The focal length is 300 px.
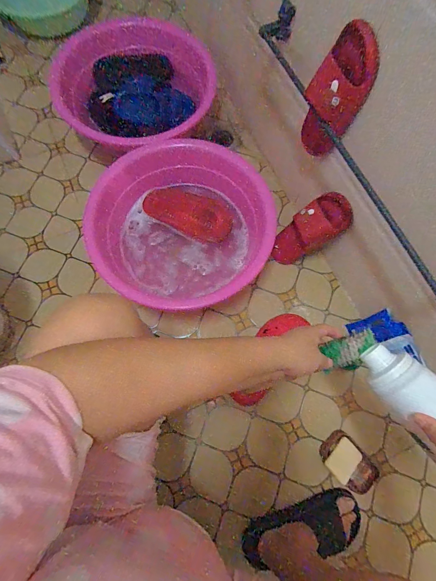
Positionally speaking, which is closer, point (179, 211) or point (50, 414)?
point (50, 414)

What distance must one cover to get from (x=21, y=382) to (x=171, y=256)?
0.610m

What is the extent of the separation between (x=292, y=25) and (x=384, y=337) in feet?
2.249

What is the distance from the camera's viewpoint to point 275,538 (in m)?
0.643

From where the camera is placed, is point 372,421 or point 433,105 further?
point 372,421

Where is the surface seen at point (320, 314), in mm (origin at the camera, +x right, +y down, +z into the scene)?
(276, 64, 811)

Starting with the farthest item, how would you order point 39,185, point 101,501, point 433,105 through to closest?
point 39,185, point 433,105, point 101,501

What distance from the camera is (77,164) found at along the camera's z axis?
90.6 cm

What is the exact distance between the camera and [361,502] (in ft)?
2.190

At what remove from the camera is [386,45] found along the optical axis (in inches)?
17.99

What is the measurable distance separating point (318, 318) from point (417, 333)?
0.232m

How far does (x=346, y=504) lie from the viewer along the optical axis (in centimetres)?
65.8

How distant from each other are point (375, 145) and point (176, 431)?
71.5cm

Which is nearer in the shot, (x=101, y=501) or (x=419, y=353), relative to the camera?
(x=101, y=501)

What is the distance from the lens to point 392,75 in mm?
466

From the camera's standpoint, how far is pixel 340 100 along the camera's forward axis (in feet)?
1.758

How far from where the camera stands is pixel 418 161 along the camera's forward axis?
0.480m

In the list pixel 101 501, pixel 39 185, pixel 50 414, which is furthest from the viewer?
pixel 39 185

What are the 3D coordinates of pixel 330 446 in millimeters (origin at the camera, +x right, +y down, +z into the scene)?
(260, 362, 699)

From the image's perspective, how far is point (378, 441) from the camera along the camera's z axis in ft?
2.284

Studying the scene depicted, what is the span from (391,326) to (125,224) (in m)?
0.702

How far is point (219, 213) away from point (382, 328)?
1.674ft

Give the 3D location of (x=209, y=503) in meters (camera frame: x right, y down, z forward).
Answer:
(-0.019, 0.472, 0.668)
